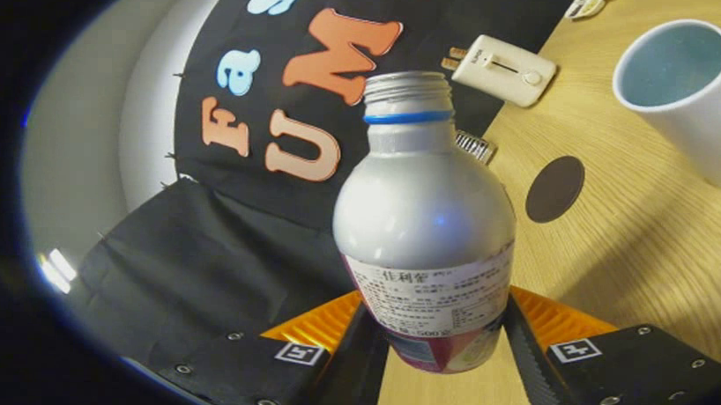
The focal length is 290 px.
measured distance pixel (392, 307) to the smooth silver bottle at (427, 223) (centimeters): 4.2
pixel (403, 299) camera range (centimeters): 9.4
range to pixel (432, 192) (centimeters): 8.3
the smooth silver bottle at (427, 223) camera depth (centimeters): 8.1
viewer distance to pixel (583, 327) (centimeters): 7.6
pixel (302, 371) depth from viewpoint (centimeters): 7.2
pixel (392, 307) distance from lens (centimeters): 9.9
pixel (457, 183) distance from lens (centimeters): 8.4
